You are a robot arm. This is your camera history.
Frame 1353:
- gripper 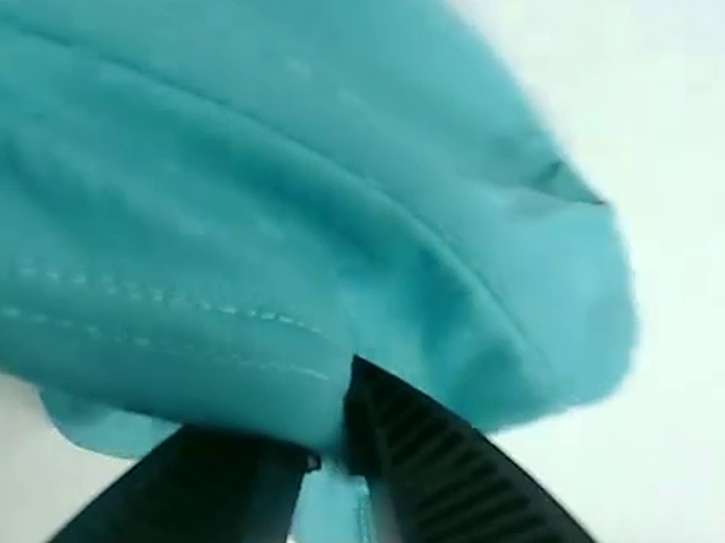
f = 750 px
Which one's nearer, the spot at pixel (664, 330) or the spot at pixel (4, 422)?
spot at pixel (4, 422)
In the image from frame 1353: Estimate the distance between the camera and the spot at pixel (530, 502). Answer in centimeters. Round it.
10
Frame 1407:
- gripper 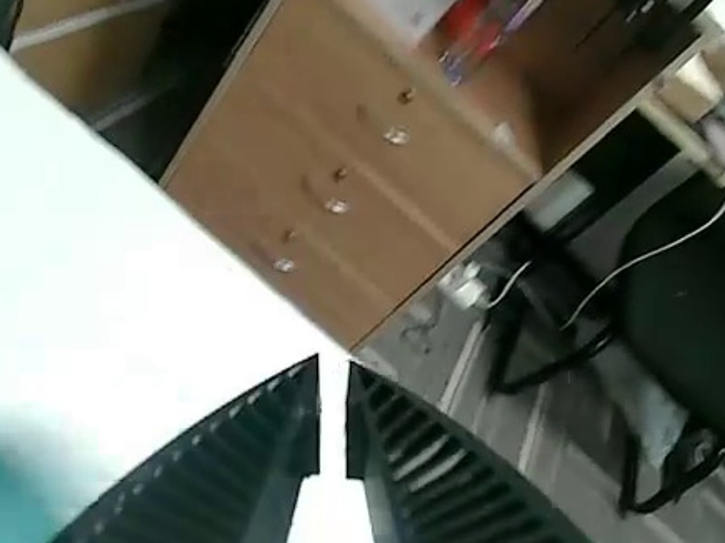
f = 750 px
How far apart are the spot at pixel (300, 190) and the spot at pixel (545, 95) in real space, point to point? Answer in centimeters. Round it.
49
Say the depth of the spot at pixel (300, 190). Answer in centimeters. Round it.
143
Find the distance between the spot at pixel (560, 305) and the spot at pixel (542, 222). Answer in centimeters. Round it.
23
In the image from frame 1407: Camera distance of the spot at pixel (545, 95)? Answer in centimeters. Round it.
139
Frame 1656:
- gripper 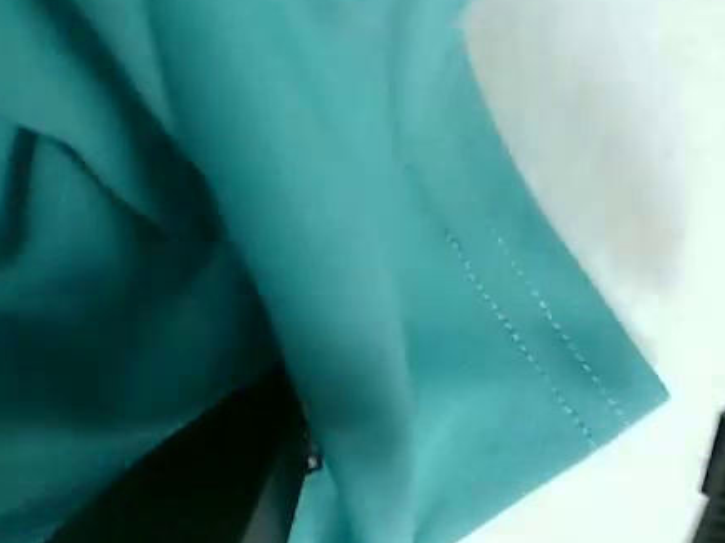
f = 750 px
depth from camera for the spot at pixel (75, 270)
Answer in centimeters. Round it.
12
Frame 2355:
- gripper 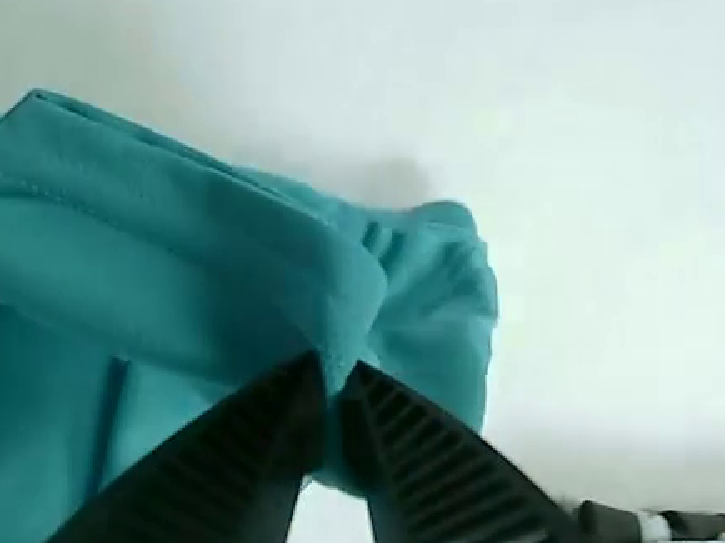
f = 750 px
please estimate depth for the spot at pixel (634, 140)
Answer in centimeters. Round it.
27
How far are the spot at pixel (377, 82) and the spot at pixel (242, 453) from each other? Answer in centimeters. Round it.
18
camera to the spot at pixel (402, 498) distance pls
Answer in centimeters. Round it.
10
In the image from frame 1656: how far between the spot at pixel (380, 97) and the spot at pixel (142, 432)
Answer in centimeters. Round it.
7
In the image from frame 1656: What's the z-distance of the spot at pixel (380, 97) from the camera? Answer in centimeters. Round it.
12
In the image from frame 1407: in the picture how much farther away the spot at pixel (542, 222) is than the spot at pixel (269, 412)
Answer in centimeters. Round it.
194
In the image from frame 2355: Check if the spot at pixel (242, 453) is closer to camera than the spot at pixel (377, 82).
yes
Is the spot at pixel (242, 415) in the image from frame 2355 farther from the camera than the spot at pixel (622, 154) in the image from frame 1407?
no
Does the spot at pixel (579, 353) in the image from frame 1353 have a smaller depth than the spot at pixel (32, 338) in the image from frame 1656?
no
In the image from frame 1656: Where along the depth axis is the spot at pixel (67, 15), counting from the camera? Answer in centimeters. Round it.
11
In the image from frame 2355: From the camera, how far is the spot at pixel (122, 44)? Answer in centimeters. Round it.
24
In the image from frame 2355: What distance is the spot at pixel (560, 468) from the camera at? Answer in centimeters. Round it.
26
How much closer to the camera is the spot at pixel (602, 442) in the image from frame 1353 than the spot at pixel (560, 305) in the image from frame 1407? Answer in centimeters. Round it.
184
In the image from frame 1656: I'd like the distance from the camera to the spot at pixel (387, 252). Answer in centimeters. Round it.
12
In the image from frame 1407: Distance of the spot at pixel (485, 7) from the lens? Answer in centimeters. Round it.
127
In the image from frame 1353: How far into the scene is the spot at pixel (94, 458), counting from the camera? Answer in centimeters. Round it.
18
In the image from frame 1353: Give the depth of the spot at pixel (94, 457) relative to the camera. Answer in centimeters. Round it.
18
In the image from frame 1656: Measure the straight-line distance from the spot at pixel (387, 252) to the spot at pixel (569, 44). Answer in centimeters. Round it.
5
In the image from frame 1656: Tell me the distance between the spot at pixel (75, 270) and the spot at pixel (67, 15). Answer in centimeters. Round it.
4
